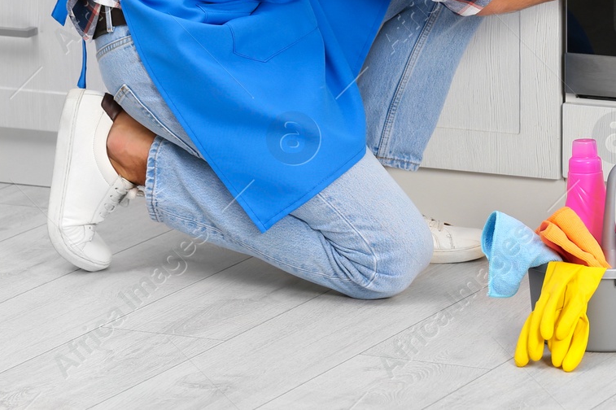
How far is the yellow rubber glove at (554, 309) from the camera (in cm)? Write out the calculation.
Opposite edges: (579, 264), (554, 366)
Real size ≈ 13.1 cm
Size in pixels = sqrt((579 - 554)^2 + (366 - 264)^2) = 105 px
Focal length ≈ 3090 px
Distance from the camera = focal length * real size / size in pixels = 3090 * 13.1 / 105 = 385.5 cm
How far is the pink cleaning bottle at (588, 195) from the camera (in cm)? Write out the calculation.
Opposite edges: (594, 139), (589, 232)
Real size ≈ 12.2 cm
Size in pixels = sqrt((594 - 589)^2 + (232 - 139)^2) = 93 px
Distance from the camera = focal length * real size / size in pixels = 3090 * 12.2 / 93 = 405.4 cm
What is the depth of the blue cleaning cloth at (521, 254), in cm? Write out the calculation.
Opposite edges: (501, 212), (501, 297)
Real size ≈ 10.8 cm
Size in pixels = 297 - 212 = 85 px
Distance from the camera = focal length * real size / size in pixels = 3090 * 10.8 / 85 = 392.6 cm
